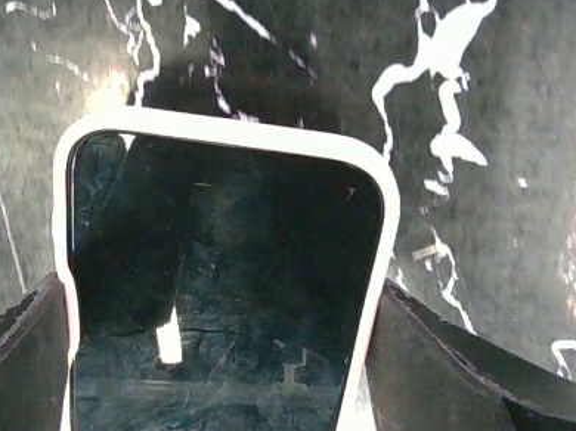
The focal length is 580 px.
[INFO] the surface at 499,186–the surface at 93,201 distance: 10.0 centimetres
[INFO] the surface at 346,99 depth value: 14.3 centimetres
[INFO] lens-to-surface at 432,92 distance: 14.2 centimetres
[INFO] depth to the surface at 58,259: 13.4 centimetres
[INFO] distance camera to the surface at 499,186: 15.1 centimetres
[INFO] the surface at 445,73 depth estimate: 14.0 centimetres
[INFO] the surface at 432,92 / the surface at 566,228 distance: 5.0 centimetres
[INFO] the surface at 566,228 observed depth: 15.4 centimetres
